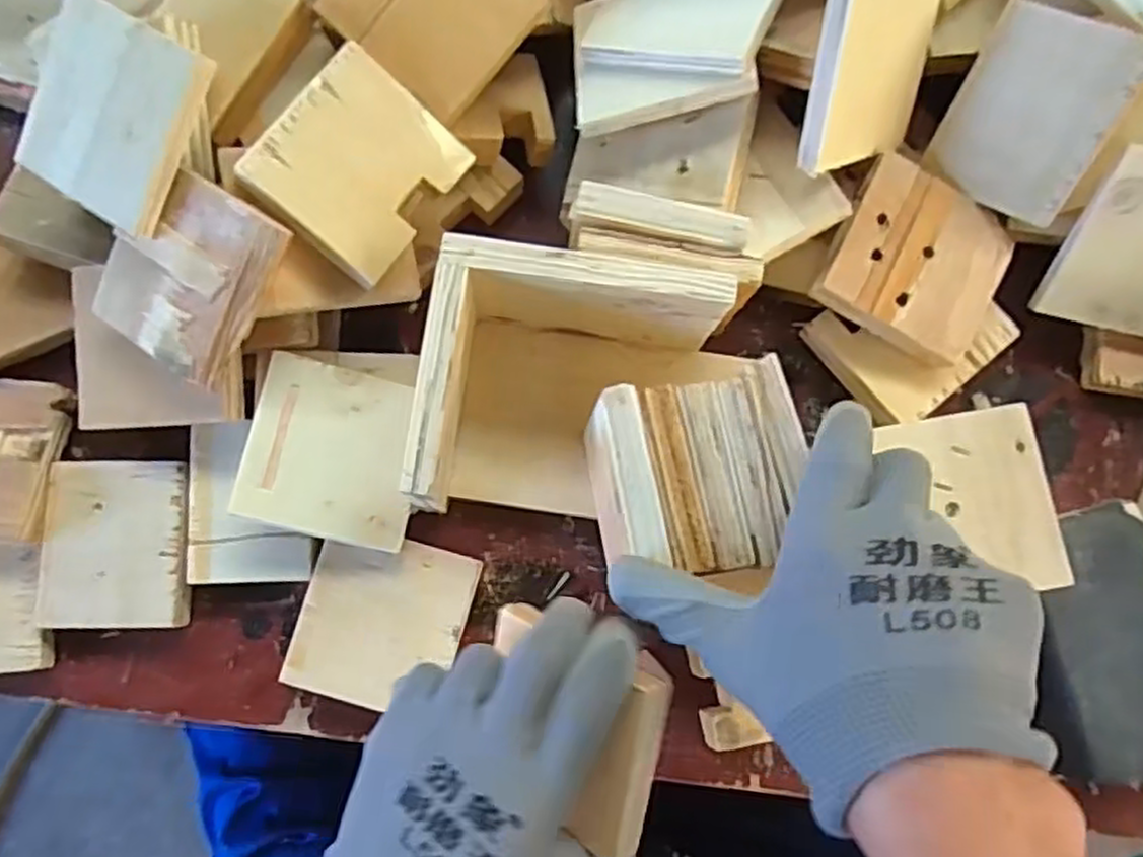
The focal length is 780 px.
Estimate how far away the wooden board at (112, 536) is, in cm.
42.4
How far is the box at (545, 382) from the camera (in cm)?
40.7
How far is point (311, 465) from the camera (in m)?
0.412
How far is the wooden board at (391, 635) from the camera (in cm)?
41.9
